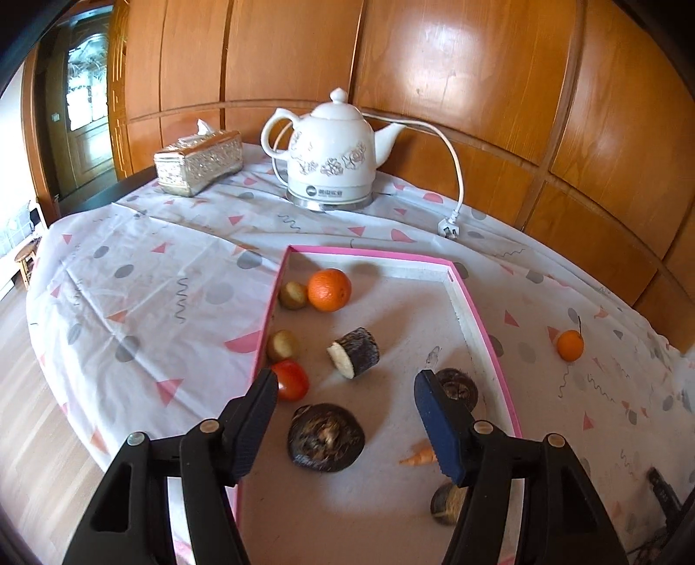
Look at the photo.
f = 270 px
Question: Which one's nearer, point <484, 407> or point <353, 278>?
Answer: point <484, 407>

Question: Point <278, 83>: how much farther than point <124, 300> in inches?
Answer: 8.0

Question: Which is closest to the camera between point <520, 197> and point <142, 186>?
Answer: point <520, 197>

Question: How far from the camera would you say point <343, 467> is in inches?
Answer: 5.5

